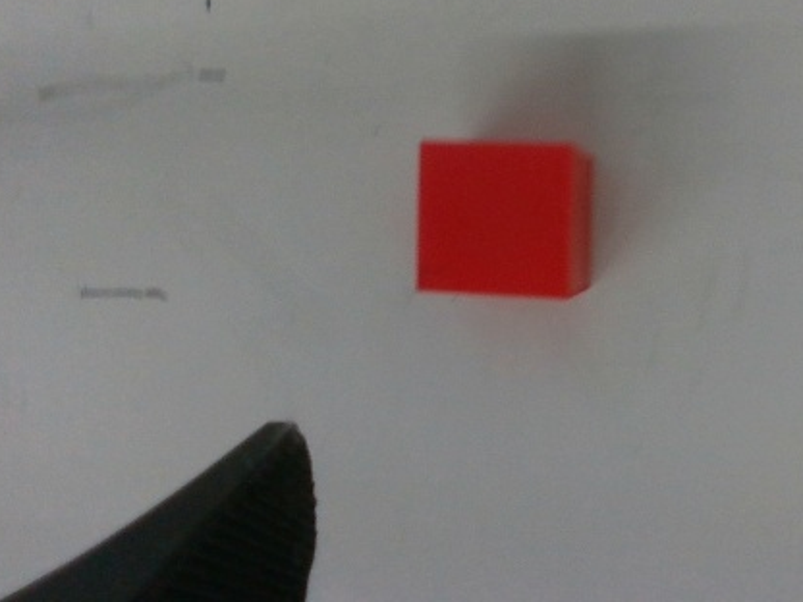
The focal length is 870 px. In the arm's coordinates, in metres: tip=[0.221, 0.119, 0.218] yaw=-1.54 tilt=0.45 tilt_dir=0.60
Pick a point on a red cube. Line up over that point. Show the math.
Red cube: at (504, 190)
Going straight down, the gripper lands at: (689, 356)
Offset right in the image: about -0.049 m
Offset up in the image: about 0.055 m
Image right, in the arm's axes = (cos(yaw), sin(yaw)) = (cos(-1.54), sin(-1.54)) = (0.031, -1.000)
Image up, in the arm's axes = (-sin(yaw), cos(yaw)) = (1.000, 0.031)
Move = offset right * image right + offset up * image up = -0.049 * (0.031, -1.000) + 0.055 * (1.000, 0.031) = (0.053, 0.051) m
Target = tip + move = (0.221, 0.119) + (0.053, 0.051) = (0.274, 0.170) m
Distance to move = sqrt(0.053^2 + 0.051^2) = 0.074 m
Lined up to begin with (within 0.02 m)? 0.074 >= 0.02, so no
